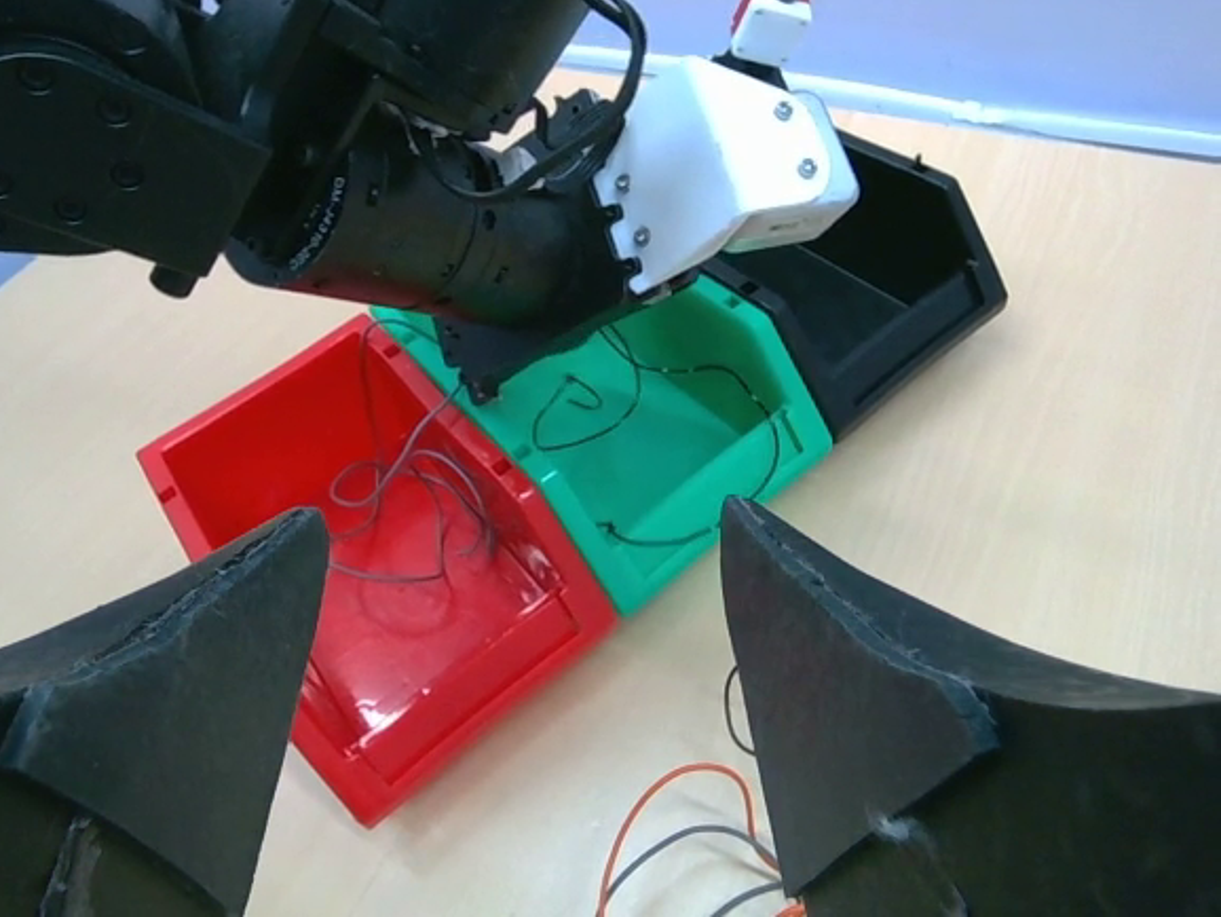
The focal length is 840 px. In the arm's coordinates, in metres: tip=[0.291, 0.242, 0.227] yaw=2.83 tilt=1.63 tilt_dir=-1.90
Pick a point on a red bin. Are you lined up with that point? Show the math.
Red bin: at (442, 715)
Going straight down, the gripper lands at: (648, 858)
Offset right in the picture ≈ -0.064 m
Offset up in the picture ≈ 0.038 m
Picture right, in the arm's axes = (cos(yaw), sin(yaw)) = (cos(2.83), sin(2.83)) = (-0.952, 0.307)
Picture up, in the arm's axes = (-sin(yaw), cos(yaw)) = (-0.307, -0.952)
Move = offset right × picture right + offset up × picture up = -0.064 × (-0.952, 0.307) + 0.038 × (-0.307, -0.952) = (0.049, -0.056) m
Target = tip + move = (0.291, 0.242) + (0.049, -0.056) = (0.340, 0.186) m
Distance to move = √(0.049² + (-0.056)²) = 0.074 m
Lined up (within 0.02 m)? 0.074 ≥ 0.02, so no
